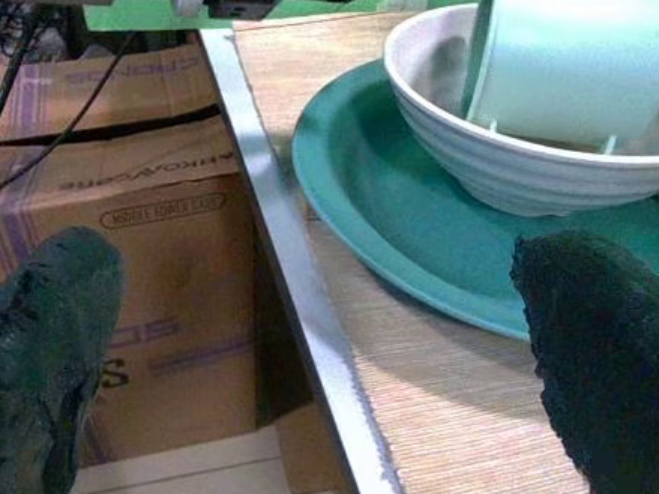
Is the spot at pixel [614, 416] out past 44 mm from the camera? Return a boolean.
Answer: True
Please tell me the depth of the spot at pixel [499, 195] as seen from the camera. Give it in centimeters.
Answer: 27.1 cm, roughly.
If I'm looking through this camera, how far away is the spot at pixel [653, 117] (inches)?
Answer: I'd estimate 10.5 in.
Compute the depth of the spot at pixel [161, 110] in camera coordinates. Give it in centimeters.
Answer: 71.2 cm.
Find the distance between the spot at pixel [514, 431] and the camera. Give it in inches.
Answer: Close to 8.6 in.
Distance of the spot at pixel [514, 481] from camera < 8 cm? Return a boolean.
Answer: False
